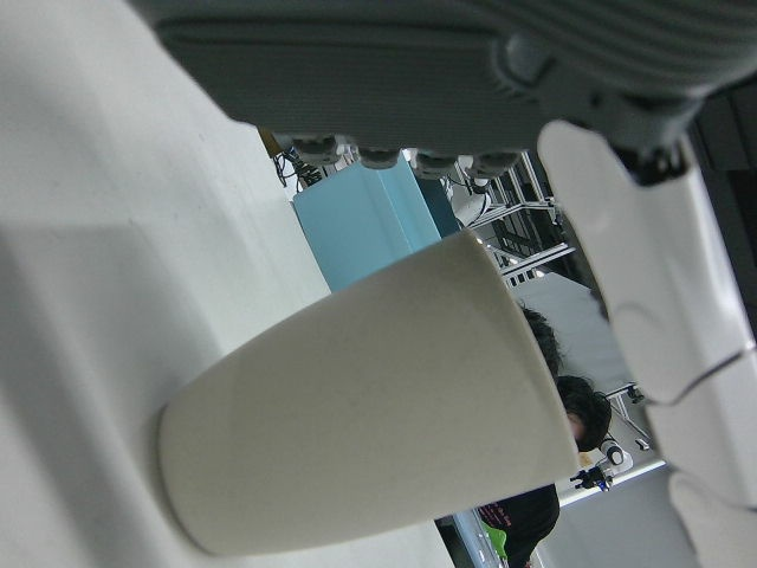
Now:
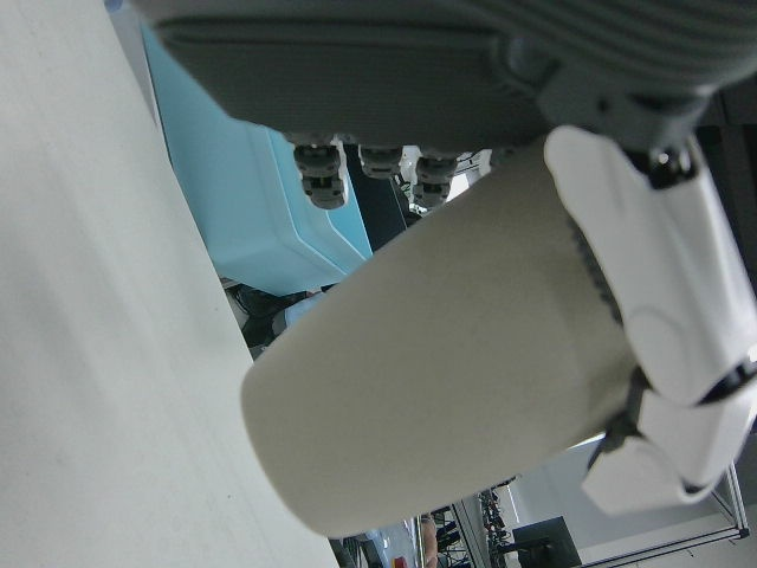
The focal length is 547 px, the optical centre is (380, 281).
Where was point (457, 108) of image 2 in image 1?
on the gripper
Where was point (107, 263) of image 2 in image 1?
hidden
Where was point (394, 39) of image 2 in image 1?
on the gripper
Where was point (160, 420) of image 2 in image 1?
out of view
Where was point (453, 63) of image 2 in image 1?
on the gripper
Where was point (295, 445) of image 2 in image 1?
out of view
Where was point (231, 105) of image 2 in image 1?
on the gripper
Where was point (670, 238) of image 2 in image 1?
moved
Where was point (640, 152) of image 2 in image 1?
on the gripper
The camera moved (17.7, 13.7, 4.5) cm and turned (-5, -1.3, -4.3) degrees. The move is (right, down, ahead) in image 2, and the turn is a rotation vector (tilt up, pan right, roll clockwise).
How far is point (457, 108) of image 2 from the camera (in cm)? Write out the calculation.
In image 1: it moves with the camera, so can't triangulate
Estimated depth ≈ 8.7 cm
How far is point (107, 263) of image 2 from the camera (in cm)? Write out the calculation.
In image 1: hidden, so can't triangulate
Estimated depth ≈ 35.0 cm
